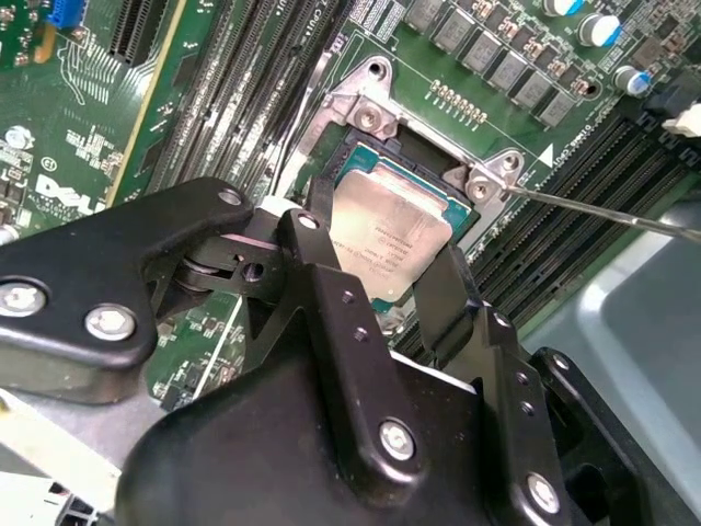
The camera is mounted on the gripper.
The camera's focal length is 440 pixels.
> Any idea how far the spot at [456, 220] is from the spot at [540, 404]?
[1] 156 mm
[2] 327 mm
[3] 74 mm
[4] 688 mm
[3] 74 mm
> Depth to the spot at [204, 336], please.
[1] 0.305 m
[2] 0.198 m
[2] 0.198 m
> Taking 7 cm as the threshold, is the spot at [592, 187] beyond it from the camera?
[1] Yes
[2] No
[1] Yes
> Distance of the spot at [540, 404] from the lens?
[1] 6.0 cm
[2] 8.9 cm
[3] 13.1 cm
[2] 8.9 cm
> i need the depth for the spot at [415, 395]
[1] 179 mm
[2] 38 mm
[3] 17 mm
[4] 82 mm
[4] 82 mm
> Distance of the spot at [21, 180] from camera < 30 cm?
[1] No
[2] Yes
[2] Yes
